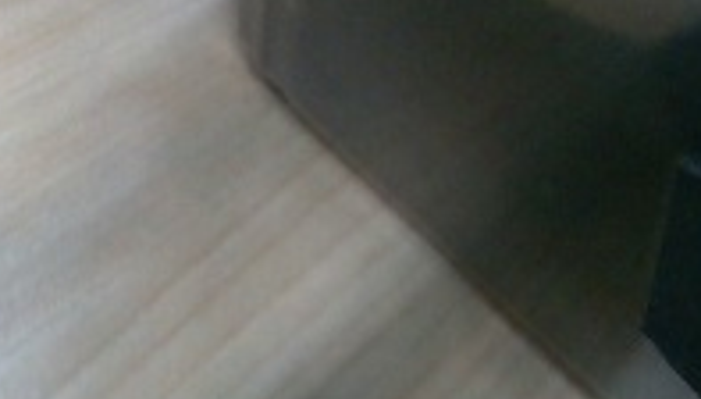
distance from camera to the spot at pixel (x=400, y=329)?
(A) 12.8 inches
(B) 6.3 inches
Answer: (B)
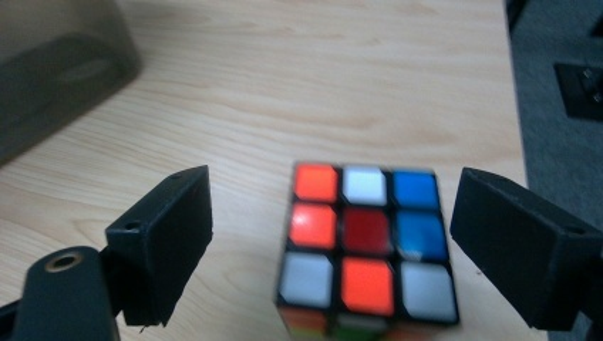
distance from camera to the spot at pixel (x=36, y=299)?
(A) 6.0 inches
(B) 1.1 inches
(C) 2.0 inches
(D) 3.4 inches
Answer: (C)
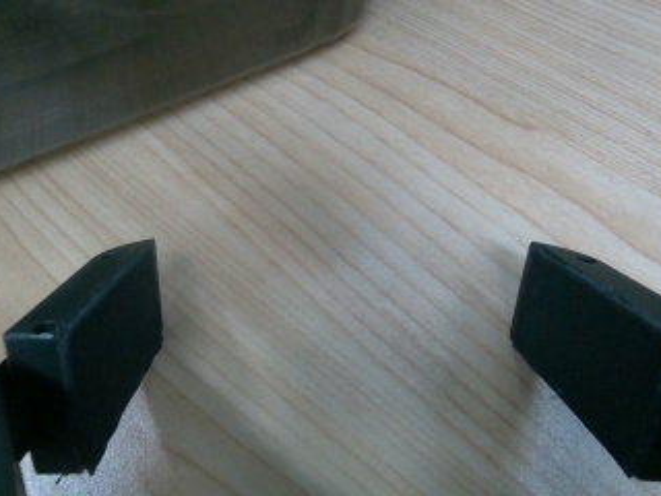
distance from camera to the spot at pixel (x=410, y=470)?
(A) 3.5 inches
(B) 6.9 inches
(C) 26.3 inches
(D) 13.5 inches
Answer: (A)
